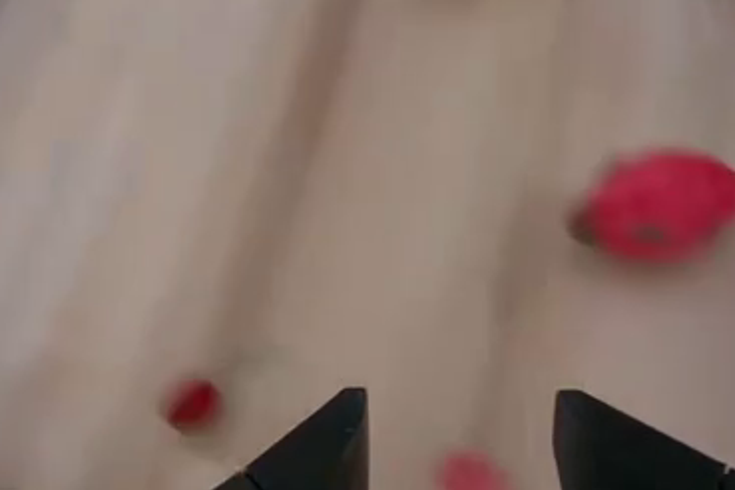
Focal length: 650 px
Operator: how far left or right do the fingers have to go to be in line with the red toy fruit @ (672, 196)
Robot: right 9.8 centimeters
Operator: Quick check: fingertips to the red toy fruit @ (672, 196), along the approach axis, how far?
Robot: about 16.6 centimeters
